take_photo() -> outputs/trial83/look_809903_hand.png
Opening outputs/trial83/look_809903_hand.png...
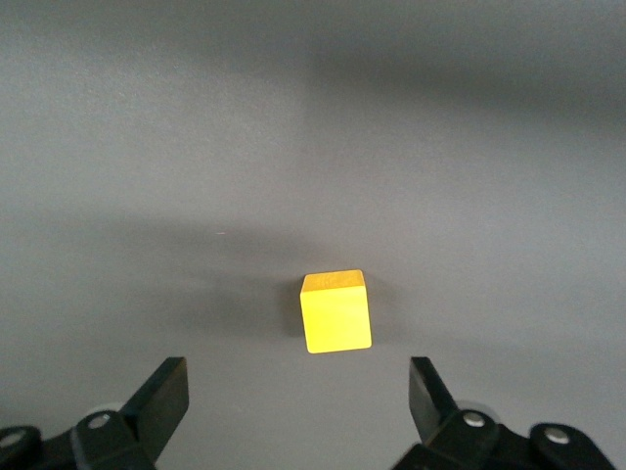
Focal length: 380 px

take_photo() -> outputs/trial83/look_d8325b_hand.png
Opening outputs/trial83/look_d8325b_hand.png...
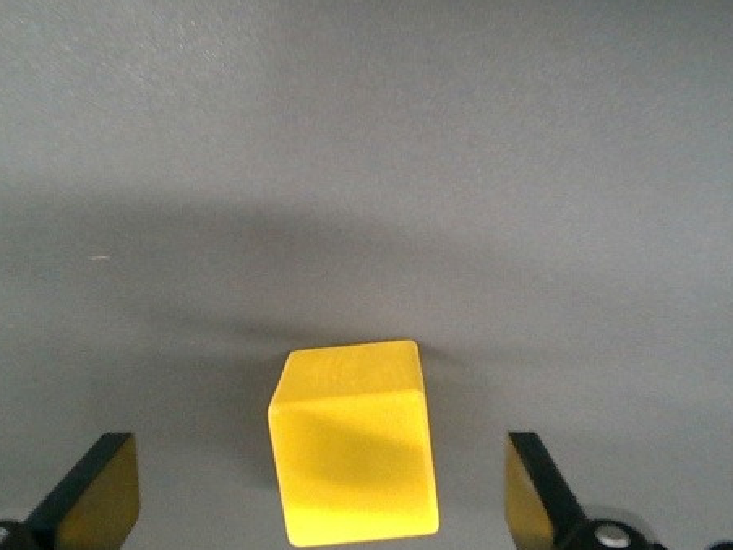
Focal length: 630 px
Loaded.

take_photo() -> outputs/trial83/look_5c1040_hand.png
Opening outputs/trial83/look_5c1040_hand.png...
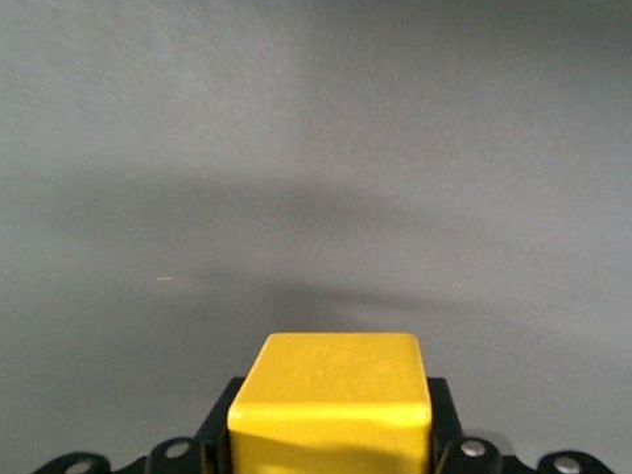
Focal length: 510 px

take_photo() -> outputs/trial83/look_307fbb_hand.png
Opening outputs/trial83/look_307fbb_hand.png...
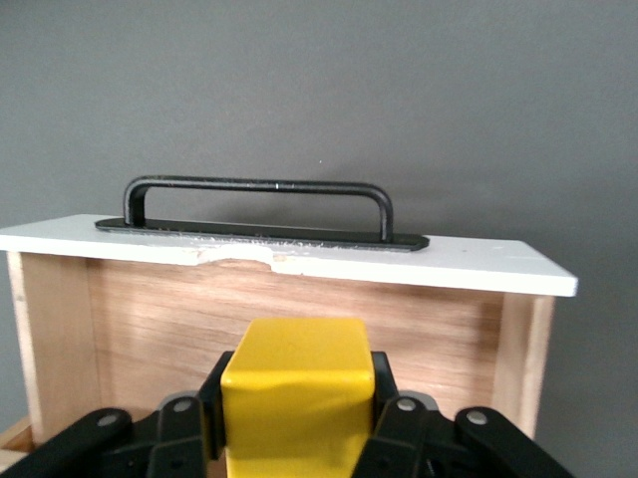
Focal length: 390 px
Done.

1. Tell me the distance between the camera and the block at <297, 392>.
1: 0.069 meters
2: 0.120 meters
2
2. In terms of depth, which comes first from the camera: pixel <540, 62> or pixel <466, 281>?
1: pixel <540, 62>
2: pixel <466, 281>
2
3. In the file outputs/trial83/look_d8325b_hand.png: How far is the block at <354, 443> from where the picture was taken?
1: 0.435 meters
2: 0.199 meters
2
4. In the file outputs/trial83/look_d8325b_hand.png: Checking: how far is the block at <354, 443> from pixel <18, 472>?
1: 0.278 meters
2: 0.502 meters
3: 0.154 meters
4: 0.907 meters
3
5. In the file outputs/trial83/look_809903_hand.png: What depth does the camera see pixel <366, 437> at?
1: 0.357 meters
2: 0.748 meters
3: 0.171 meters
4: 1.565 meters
1
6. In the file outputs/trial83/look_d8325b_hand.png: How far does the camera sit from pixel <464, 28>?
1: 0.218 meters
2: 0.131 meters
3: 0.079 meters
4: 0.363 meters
1
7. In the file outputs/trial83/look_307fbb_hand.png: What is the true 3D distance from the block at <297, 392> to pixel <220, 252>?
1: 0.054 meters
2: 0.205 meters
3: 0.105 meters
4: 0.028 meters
3
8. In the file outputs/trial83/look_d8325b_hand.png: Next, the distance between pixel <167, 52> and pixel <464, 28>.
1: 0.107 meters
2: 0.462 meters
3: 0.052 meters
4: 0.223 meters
1
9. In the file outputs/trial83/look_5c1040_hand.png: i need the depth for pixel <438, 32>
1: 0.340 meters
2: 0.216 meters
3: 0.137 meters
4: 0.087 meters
2
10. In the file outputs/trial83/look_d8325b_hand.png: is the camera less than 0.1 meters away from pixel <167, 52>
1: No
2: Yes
1
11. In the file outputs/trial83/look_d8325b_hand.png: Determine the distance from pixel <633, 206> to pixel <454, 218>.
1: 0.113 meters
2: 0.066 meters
2
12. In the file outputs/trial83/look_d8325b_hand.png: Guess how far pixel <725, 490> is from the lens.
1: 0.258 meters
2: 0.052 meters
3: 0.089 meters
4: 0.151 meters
1
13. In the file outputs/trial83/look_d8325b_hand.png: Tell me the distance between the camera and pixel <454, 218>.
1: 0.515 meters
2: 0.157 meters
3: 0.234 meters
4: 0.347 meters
3
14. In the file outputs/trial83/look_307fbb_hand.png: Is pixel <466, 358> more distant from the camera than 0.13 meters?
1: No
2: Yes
2
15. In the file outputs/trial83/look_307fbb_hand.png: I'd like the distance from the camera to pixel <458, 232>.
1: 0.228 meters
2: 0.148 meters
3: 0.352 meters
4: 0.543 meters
3
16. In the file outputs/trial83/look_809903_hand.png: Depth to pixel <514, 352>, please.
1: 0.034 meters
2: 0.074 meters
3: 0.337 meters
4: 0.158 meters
3
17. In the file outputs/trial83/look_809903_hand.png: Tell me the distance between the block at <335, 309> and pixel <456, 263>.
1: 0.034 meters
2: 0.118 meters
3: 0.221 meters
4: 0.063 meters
2
